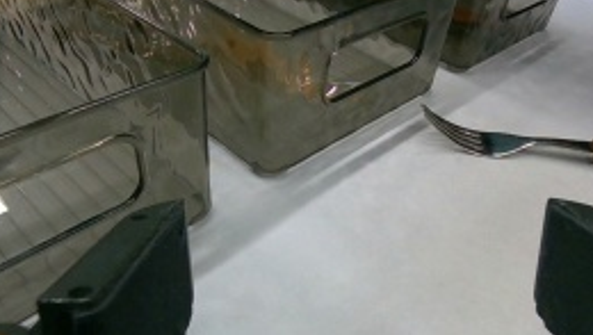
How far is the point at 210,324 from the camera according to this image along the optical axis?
185 millimetres

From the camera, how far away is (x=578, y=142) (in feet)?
0.922

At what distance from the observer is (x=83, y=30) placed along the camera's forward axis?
0.251m

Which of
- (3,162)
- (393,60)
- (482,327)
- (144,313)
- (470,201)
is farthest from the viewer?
(393,60)

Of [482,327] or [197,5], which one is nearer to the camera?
[482,327]

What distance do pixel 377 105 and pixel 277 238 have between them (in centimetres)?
11.0

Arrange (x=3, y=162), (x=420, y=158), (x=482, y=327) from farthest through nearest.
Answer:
(x=420, y=158), (x=482, y=327), (x=3, y=162)

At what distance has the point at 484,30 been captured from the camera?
34.0 centimetres

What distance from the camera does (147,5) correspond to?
263 millimetres

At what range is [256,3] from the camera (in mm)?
422

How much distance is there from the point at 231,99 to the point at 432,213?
113mm

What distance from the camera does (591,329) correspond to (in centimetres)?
8.1

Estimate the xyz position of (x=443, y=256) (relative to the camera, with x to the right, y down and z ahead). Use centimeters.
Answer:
(6.7, 4.0, 21.9)

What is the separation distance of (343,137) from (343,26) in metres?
0.071

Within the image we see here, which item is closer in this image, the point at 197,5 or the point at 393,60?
the point at 197,5

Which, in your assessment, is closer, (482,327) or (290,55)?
(482,327)

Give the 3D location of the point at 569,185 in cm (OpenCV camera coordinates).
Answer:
(15.1, 1.0, 26.4)

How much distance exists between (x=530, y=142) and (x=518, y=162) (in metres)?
0.015

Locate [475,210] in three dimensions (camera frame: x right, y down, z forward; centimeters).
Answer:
(9.0, 2.2, 24.4)

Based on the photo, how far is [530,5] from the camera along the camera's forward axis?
0.375 meters

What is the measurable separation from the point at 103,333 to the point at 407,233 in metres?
0.181

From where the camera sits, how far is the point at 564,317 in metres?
0.089

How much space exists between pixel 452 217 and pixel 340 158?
67 mm
